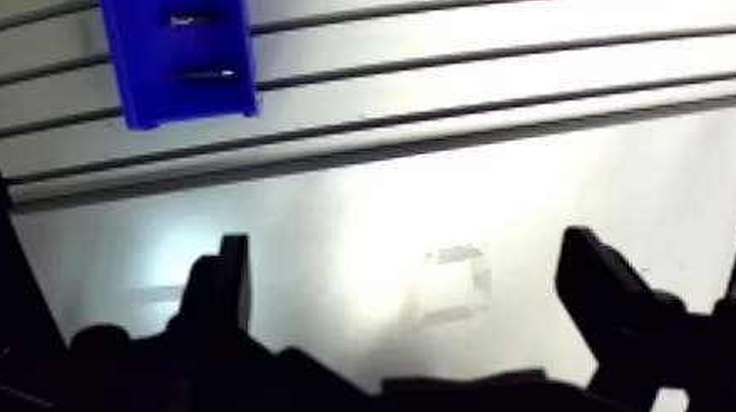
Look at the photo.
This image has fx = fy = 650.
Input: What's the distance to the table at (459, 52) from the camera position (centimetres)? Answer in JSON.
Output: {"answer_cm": 54.3}
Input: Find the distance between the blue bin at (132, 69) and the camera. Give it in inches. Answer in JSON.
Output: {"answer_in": 18.2}
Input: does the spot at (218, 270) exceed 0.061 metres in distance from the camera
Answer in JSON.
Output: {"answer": true}
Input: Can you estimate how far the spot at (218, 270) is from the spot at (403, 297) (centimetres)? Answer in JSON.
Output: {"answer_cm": 52.7}
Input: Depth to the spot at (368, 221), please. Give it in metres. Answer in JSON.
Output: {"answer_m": 0.606}
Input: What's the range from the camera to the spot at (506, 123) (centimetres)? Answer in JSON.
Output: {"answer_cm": 58.6}
